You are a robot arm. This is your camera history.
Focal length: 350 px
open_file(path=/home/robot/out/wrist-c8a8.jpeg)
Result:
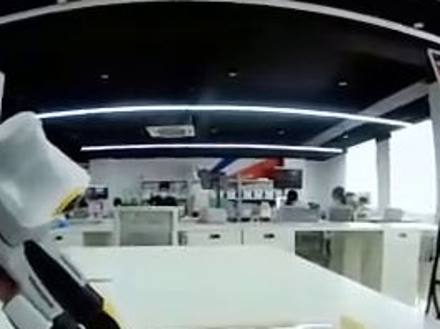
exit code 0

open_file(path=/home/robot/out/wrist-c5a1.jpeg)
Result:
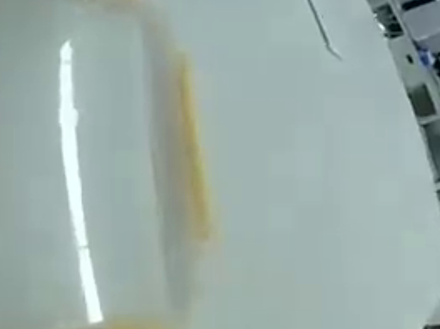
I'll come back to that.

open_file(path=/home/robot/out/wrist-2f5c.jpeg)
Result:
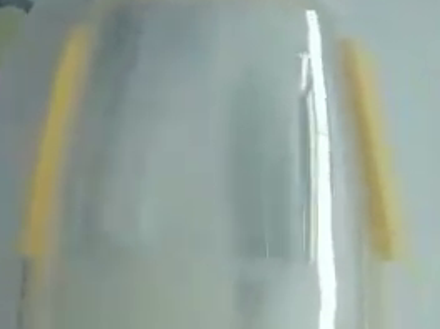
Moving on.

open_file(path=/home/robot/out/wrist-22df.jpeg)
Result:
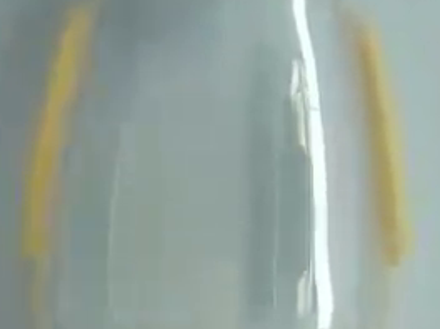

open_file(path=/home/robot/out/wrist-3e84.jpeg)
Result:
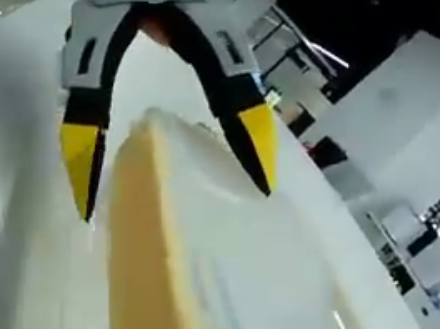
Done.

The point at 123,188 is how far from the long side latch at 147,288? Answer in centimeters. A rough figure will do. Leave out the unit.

5

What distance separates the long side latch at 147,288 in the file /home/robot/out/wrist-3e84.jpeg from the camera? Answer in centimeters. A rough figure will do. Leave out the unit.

10

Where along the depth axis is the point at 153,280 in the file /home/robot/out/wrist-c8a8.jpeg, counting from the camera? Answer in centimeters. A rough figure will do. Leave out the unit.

61

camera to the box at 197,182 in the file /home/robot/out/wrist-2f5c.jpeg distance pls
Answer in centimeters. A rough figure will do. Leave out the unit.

19

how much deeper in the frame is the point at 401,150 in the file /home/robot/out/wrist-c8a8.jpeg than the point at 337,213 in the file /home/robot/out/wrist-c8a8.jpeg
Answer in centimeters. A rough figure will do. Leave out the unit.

98

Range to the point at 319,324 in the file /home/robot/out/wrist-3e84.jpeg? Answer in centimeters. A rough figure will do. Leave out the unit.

33

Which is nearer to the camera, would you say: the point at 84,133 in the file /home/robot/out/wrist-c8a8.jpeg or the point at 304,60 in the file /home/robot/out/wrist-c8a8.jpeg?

point at 304,60 in the file /home/robot/out/wrist-c8a8.jpeg

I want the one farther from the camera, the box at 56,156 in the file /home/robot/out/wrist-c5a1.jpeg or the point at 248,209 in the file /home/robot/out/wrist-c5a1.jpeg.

point at 248,209 in the file /home/robot/out/wrist-c5a1.jpeg

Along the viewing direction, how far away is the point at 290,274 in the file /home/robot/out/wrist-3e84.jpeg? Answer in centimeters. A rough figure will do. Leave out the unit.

37

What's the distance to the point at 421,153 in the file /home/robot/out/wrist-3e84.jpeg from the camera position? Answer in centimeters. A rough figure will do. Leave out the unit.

259

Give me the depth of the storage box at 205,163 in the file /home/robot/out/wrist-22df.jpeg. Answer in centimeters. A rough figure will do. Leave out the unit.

20

